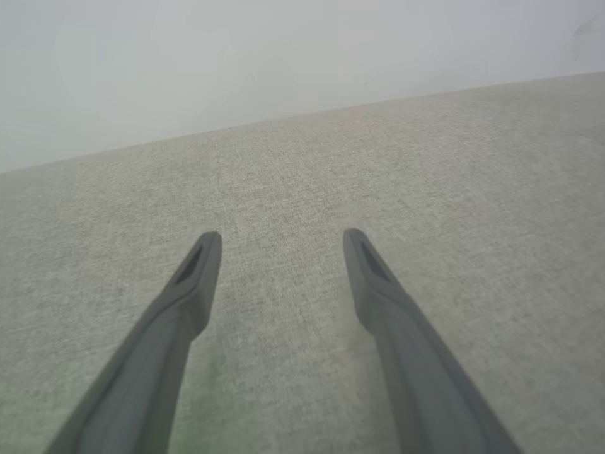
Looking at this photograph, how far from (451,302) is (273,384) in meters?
0.074

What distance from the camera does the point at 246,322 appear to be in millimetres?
120

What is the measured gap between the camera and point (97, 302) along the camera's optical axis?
5.16 inches

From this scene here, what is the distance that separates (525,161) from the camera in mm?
196

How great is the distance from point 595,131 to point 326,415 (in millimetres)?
290

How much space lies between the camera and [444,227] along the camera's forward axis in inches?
6.04

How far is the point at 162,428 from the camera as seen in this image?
65 millimetres

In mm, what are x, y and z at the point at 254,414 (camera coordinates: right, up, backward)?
(-15, -58, -96)

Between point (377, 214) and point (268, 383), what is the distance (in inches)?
3.92

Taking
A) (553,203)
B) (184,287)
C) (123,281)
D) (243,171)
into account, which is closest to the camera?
(184,287)

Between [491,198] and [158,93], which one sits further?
[158,93]

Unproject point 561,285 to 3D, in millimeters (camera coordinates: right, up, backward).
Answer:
(106, -24, -124)

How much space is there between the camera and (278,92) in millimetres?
378

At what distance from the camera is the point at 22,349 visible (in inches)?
4.56

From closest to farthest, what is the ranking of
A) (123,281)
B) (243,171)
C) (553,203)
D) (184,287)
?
(184,287), (123,281), (553,203), (243,171)

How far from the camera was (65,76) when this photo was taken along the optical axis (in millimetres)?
311

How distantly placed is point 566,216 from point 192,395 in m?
0.190

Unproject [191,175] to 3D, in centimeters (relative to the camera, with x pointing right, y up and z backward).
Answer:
(-7.8, 3.6, -21.3)

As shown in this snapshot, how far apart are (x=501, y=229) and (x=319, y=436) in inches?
4.94

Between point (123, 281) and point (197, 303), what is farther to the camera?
point (123, 281)

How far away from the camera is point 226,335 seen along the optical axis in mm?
116

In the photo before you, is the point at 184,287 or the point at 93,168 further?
the point at 93,168

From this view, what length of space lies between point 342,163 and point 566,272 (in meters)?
0.133
